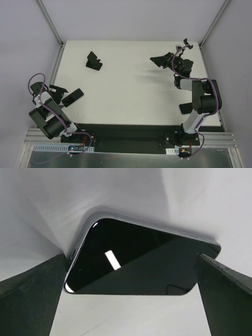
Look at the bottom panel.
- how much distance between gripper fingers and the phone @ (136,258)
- 0.026 meters
